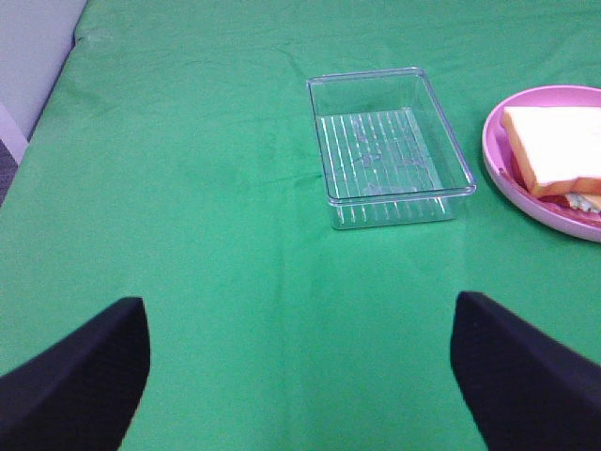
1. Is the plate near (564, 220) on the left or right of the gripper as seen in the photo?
Right.
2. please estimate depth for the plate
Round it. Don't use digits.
Forty-one centimetres.
